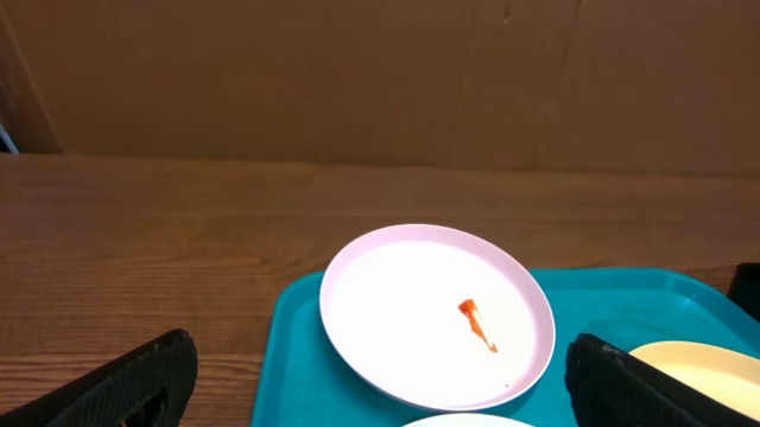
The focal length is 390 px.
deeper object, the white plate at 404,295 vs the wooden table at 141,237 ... the wooden table
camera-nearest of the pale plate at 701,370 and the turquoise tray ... the pale plate
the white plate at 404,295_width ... 18.3 cm
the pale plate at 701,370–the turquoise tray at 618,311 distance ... 7.3 cm
